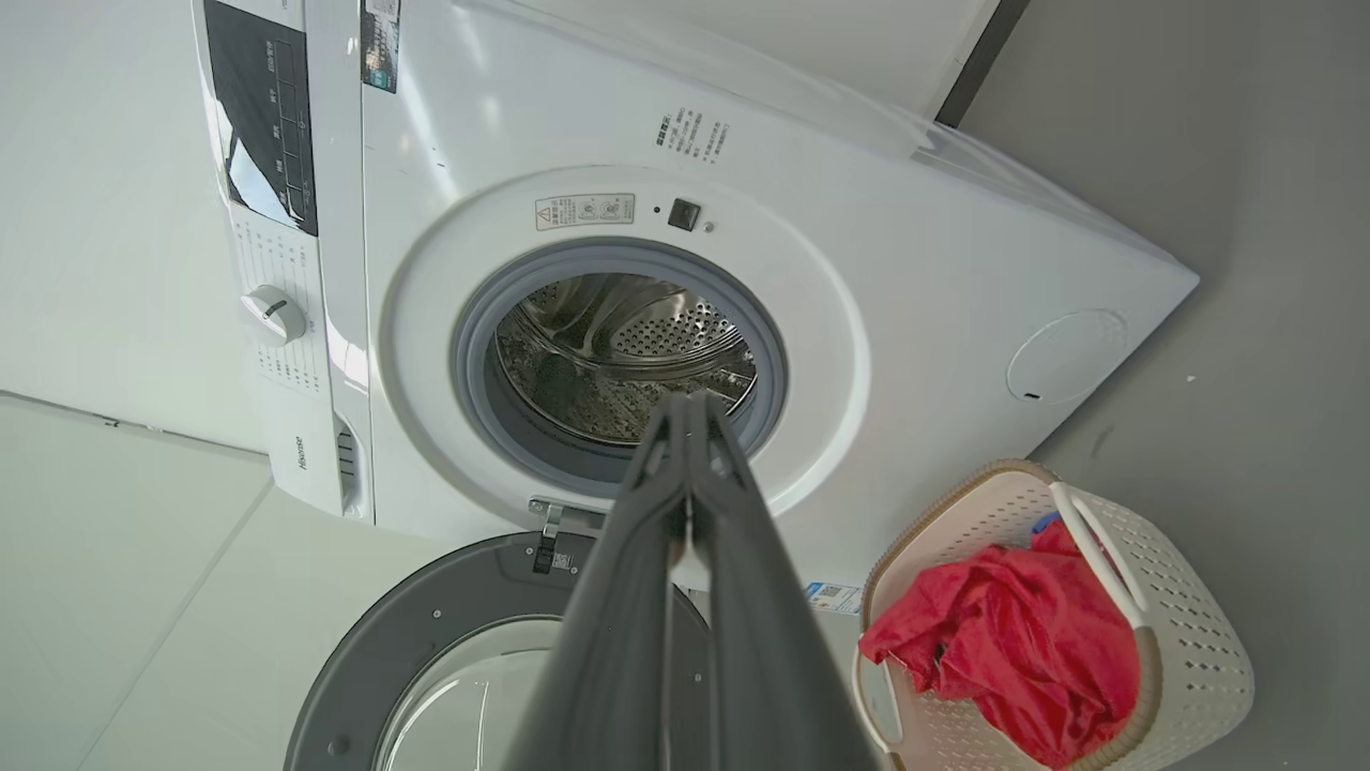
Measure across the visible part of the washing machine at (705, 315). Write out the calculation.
True size ~ 87.1 cm
Edge pixels: (257, 381), (1160, 250)
Size in pixels = sqrt((1160 - 257)**2 + (381 - 250)**2) = 912 px
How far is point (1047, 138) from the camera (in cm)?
70.7
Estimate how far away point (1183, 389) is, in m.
0.473
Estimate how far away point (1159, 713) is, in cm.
31.2
